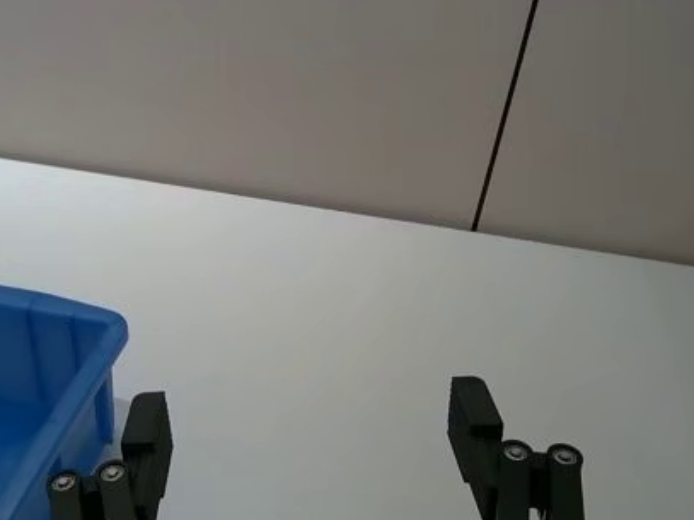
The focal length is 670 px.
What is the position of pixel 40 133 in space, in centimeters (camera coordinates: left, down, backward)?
(27.1, -11.2, -56.8)

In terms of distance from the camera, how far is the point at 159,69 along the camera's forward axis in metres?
0.527

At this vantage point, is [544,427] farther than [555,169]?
No

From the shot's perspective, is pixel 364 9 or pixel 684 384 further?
pixel 364 9

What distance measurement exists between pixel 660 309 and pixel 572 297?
0.214ft

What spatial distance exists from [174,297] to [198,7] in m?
0.222

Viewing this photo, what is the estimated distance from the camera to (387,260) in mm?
524

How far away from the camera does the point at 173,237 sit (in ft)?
1.670

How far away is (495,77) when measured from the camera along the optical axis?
0.508 meters

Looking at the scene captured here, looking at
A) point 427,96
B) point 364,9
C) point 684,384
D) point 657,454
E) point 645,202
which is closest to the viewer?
point 657,454

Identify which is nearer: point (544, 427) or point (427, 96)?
point (544, 427)

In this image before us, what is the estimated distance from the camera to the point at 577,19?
48.0cm

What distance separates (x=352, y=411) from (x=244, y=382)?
0.066 metres

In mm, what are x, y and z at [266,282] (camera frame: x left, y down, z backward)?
(58, 16, -482)

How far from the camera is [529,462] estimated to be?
0.150 m

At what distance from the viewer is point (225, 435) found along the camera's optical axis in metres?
0.371

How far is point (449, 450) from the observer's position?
386 millimetres

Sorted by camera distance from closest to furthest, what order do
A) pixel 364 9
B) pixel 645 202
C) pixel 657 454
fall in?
pixel 657 454
pixel 364 9
pixel 645 202

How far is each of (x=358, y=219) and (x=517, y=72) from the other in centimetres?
16.7

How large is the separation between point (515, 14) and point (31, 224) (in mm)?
392

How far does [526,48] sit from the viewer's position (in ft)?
1.624

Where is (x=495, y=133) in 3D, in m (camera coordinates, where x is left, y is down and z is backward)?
(-0.115, -0.099, -0.533)

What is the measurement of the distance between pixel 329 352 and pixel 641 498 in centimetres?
19.1
